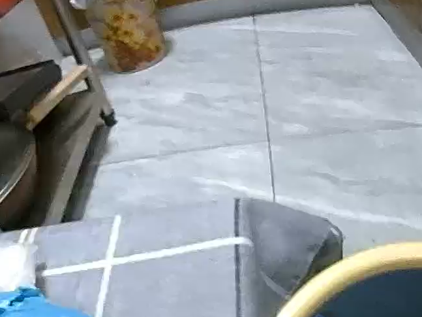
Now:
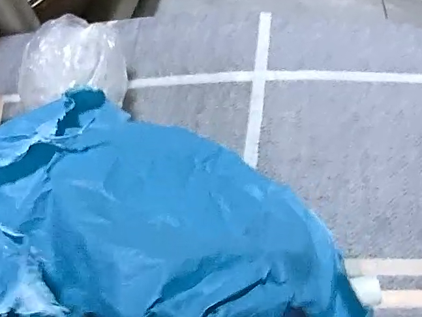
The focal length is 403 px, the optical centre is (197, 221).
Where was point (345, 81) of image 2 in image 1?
[155, 258]
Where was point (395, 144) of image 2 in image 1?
[177, 293]
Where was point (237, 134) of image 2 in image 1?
[94, 300]
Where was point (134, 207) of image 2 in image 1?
out of view
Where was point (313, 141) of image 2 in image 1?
[131, 299]
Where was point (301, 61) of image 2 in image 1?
[132, 249]
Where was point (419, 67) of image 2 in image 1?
[204, 237]
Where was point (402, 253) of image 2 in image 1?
out of view
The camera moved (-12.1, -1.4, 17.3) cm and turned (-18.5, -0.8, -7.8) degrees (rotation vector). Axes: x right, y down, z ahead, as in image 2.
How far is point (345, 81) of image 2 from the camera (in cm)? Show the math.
Match in image 1: (155, 258)
Lens distortion: too large to triangulate
Depth ≈ 21.8 cm
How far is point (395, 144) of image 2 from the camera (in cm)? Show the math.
Match in image 1: (177, 293)
Lens distortion: too large to triangulate
Depth ≈ 19.5 cm
